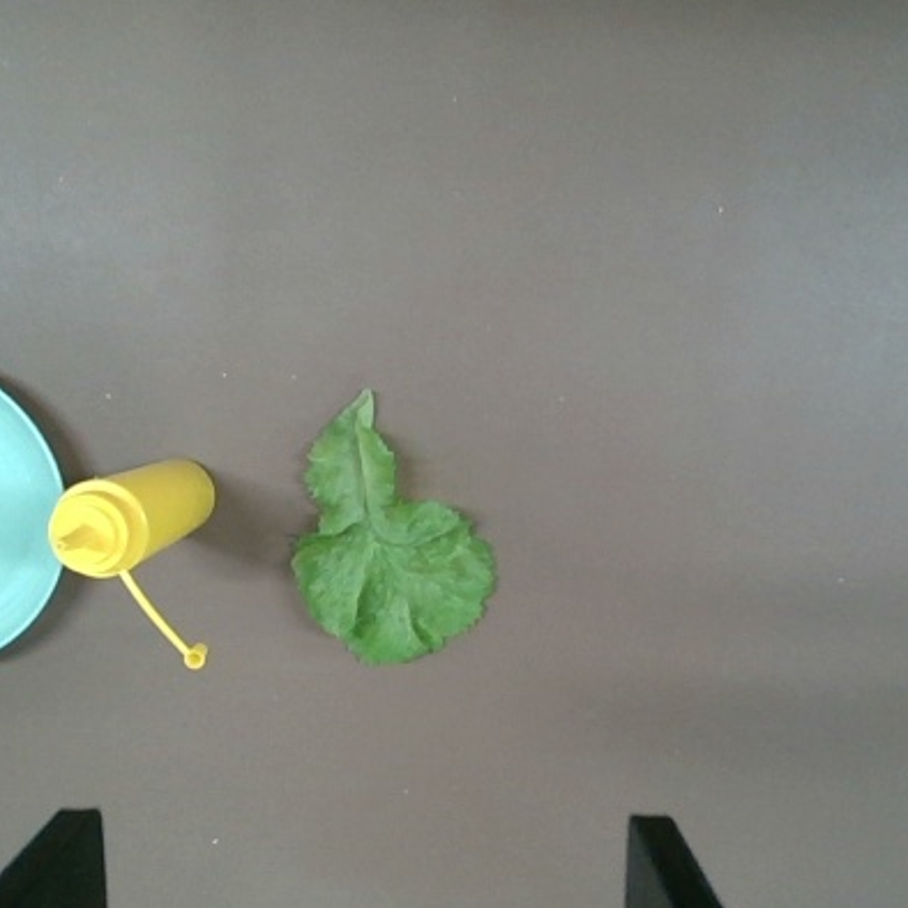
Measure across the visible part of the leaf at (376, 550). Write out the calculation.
True span: about 14.2 cm
Edge pixels: (309, 463), (446, 640)
Apparent span = sqrt((446 - 309)^2 + (640 - 463)^2) = 224 px
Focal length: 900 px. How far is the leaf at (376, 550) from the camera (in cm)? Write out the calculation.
Depth = focal length * true span / apparent span = 900 * 14.2 / 224 = 57.1 cm
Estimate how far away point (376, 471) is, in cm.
54.5
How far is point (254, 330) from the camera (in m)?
0.546
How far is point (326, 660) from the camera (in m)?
0.580
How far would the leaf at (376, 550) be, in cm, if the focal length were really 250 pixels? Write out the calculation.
Depth = focal length * true span / apparent span = 250 * 14.2 / 224 = 15.8 cm
